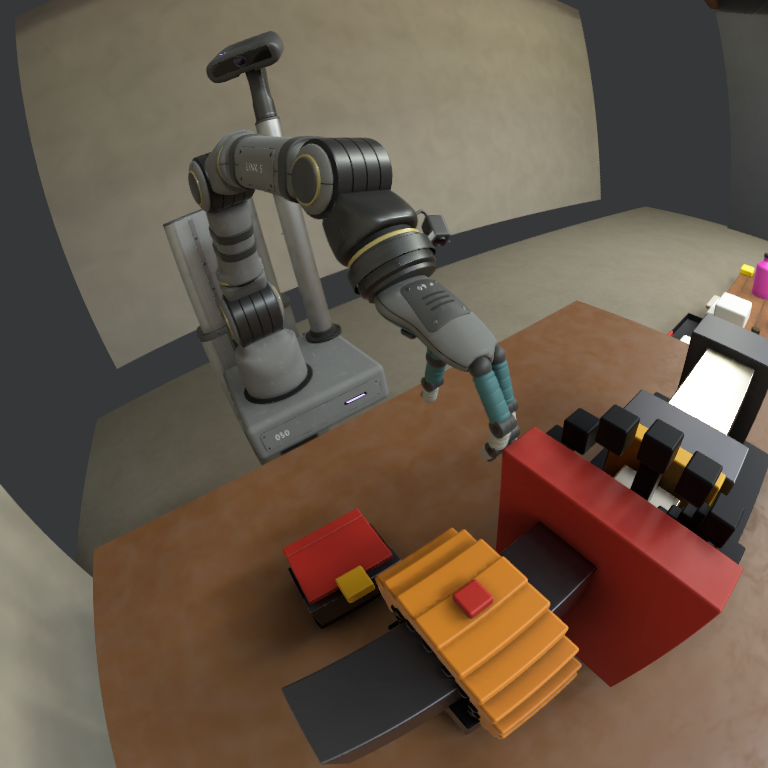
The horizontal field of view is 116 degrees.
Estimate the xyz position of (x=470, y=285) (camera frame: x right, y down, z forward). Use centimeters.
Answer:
(76.7, -87.3, 322.3)

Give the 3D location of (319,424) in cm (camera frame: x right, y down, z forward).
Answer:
(-12.2, 7.6, 70.4)

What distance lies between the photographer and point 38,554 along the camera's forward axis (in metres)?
0.912

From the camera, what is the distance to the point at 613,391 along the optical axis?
600 mm

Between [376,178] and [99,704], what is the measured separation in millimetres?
1685

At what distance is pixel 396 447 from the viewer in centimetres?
59.9

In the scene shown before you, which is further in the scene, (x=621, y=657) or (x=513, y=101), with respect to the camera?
(x=513, y=101)

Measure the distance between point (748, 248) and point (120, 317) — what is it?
312.95 inches

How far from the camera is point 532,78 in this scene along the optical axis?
435.8cm

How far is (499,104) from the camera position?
432.1cm

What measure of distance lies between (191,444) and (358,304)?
6.186ft

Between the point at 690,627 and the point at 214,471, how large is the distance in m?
2.011

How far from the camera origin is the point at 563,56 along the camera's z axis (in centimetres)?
441.2

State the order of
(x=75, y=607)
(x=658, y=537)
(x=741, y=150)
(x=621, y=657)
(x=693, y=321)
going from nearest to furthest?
(x=658, y=537), (x=621, y=657), (x=75, y=607), (x=693, y=321), (x=741, y=150)

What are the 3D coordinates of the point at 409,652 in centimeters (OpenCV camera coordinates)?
(1.5, 15.6, 18.2)

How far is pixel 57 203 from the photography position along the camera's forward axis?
234.8cm

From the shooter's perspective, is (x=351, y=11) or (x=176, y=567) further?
(x=351, y=11)

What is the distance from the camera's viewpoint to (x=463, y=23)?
3.451 meters

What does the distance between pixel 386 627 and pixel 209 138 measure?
4.081m

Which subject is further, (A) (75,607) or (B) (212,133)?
(B) (212,133)

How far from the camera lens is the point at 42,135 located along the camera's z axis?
76.50 inches

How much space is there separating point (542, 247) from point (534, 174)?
2357 mm

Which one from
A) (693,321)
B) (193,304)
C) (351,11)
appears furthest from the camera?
(351,11)
